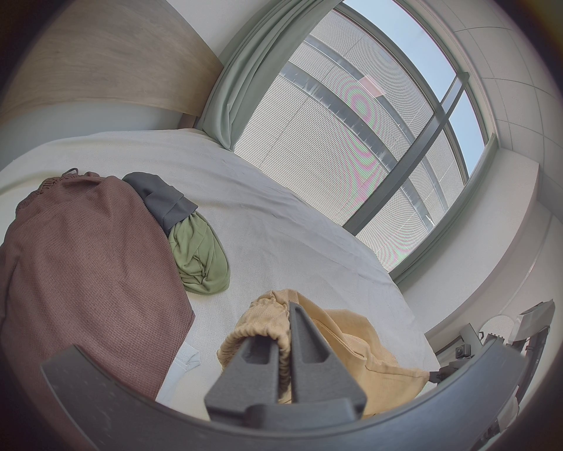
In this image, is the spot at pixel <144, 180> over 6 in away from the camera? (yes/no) yes
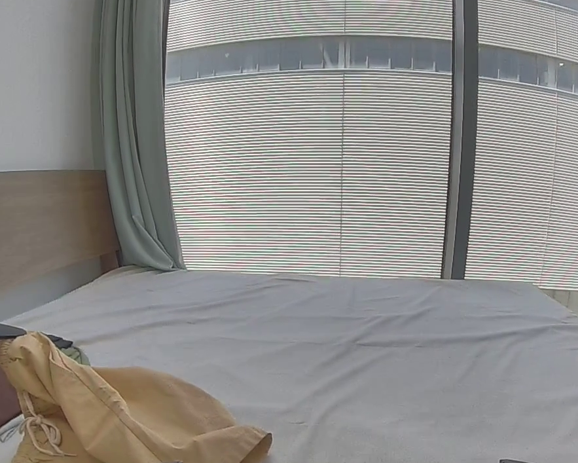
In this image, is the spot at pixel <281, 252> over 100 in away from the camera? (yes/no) no
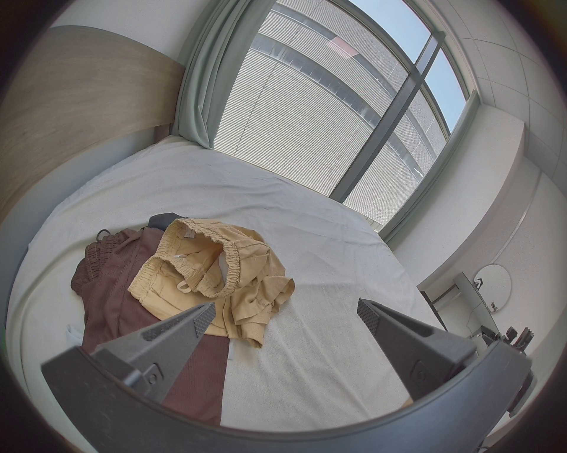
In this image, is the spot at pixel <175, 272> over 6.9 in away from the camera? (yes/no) yes
